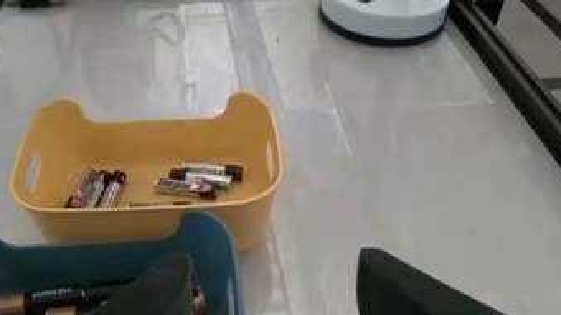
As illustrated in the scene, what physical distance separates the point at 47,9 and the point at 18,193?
35.4 cm

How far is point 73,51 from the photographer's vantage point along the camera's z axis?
504 millimetres

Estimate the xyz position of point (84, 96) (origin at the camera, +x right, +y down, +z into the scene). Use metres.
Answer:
(-0.170, -0.053, 0.451)

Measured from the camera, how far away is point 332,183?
0.389 meters

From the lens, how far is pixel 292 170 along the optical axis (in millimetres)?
397

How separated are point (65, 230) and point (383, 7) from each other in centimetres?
37.7

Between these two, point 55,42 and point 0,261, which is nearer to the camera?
point 0,261

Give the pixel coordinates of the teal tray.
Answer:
(84, 305)

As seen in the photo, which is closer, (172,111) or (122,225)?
(122,225)

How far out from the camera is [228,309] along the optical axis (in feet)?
0.879

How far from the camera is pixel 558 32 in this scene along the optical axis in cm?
234.4

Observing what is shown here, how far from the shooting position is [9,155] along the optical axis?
38.9cm

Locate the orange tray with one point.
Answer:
(152,182)

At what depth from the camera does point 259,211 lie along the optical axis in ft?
0.991

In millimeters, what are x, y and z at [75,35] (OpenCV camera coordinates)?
(-208, -123, 527)

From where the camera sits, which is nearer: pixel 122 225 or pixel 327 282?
pixel 122 225

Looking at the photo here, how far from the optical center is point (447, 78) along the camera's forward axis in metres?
0.499

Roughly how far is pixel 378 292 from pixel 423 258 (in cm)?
26.3

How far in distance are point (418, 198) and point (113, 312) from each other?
0.333 metres
